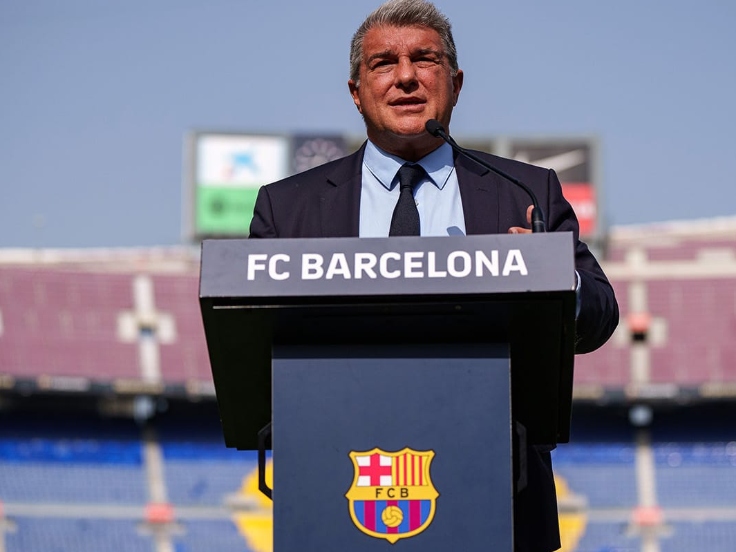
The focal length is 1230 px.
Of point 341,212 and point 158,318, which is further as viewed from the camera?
point 158,318

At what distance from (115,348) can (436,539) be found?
64.3ft

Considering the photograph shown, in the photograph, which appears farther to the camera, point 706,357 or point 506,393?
point 706,357

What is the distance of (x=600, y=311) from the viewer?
207 cm

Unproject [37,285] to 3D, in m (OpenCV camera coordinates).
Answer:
(-5.60, 0.16, 21.16)

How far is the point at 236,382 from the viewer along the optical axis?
2.04 metres

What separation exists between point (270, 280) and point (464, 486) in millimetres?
417

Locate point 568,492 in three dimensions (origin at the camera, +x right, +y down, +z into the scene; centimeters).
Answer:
(306, 331, 1874)

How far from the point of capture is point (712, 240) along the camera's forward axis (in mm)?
20694

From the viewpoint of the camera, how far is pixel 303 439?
1.85 meters

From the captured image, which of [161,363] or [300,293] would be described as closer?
[300,293]

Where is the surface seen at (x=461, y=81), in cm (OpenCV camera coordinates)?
(20, -41, 260)

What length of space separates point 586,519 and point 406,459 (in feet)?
57.0

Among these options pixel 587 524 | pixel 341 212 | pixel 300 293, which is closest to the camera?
pixel 300 293

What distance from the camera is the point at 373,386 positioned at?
186cm

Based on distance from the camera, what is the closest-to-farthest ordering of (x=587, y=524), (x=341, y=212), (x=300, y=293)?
(x=300, y=293), (x=341, y=212), (x=587, y=524)

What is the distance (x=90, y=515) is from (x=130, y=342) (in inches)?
125

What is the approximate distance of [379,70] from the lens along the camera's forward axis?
243 centimetres

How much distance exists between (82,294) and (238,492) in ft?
15.1

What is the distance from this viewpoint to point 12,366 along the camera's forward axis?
20459mm

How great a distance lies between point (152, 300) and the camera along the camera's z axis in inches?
836

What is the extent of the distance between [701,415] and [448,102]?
1778 cm

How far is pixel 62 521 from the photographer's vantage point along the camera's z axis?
62.7 ft
